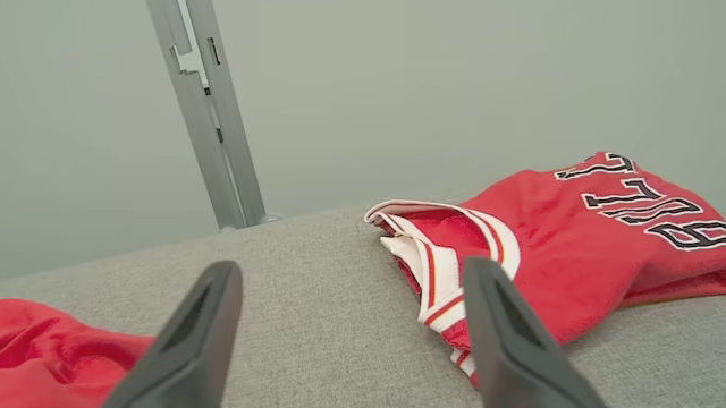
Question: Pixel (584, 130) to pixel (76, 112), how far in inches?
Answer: 28.5 in.

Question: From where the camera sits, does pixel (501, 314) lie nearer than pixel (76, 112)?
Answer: Yes.

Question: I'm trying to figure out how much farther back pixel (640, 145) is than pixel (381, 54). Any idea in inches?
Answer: 4.7 in.

